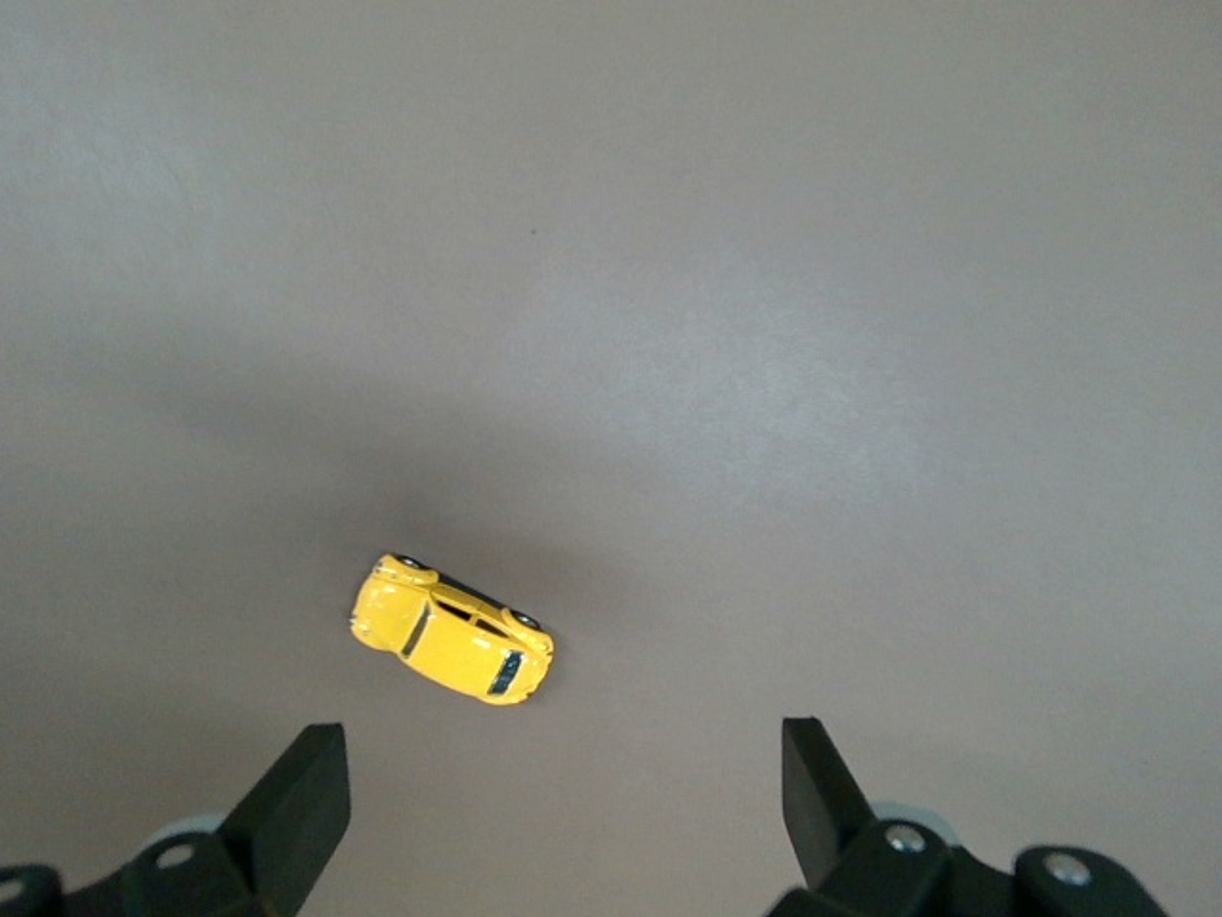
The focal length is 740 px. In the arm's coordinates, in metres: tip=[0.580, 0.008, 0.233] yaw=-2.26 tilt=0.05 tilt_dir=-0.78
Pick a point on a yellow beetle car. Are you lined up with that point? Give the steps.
Yellow beetle car: pixel (455, 635)
Going straight down, the gripper lands at: (589, 545)
Gap right in the picture ≈ -0.066 m
Gap up in the picture ≈ -0.038 m
Picture right, in the arm's axes = (cos(yaw), sin(yaw)) = (cos(-2.26), sin(-2.26)) = (-0.636, -0.772)
Picture up, in the arm's axes = (-sin(yaw), cos(yaw)) = (0.772, -0.636)
Move = gap right × picture right + gap up × picture up = -0.066 × (-0.636, -0.772) + (-0.038) × (0.772, -0.636) = (0.013, 0.075) m
Target = tip + move = (0.580, 0.008) + (0.013, 0.075) = (0.593, 0.083) m
Length of the move = √(0.013² + 0.075²) = 0.076 m
Lined up (within 0.02 m)? 0.076 ≥ 0.02, so no
